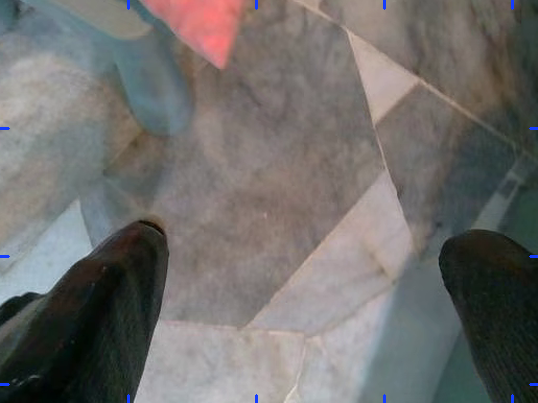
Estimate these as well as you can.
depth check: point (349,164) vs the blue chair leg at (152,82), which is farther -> point (349,164)
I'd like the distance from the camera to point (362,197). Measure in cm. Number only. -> 65.9
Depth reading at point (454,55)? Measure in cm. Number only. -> 69.1
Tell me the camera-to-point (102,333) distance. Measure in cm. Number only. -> 6.3
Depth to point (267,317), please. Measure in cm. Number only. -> 62.7
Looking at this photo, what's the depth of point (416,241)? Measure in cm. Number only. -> 67.8
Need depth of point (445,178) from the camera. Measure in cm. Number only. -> 68.7
